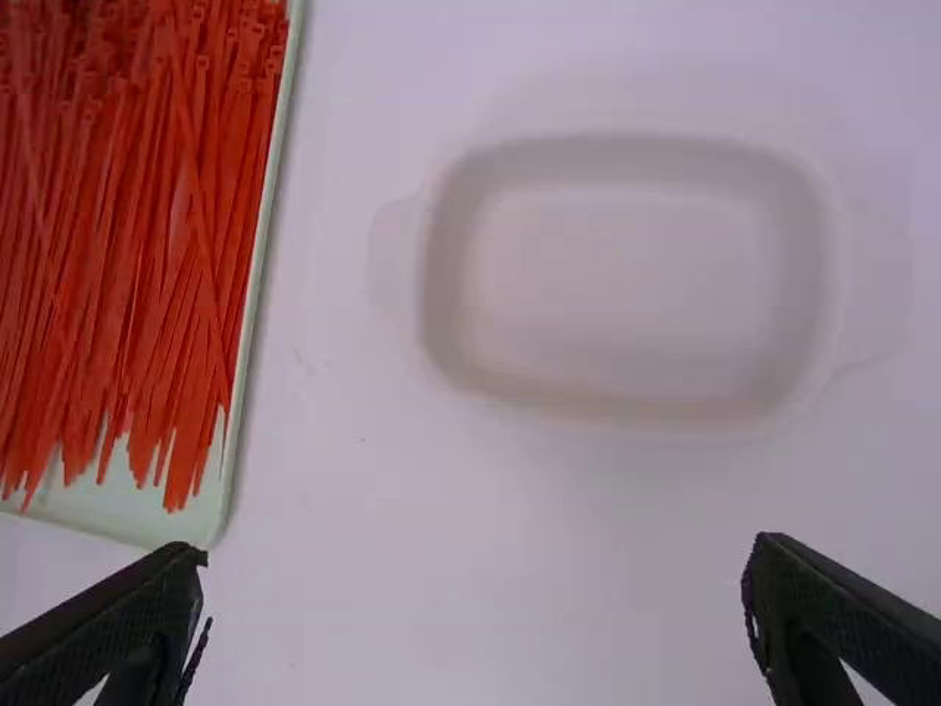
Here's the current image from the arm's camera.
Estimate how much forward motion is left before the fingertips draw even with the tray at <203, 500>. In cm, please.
I'd say 20.7 cm.

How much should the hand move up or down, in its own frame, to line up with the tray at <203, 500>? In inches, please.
The gripper's vertical error to the tray at <203, 500>, expressed in its own frame, is 6.2 in down.

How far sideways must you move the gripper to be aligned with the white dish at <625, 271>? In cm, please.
Roughly 7.7 cm to the right for the white dish at <625, 271>.

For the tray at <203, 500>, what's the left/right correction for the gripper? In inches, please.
6.5 in to the left, approximately.

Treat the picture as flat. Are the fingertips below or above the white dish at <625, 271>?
In the picture, the fingertips are below the white dish at <625, 271>.

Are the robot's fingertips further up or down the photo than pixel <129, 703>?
In the photo, the robot's fingertips appear further up.

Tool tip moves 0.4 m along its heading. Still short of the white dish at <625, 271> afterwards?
No

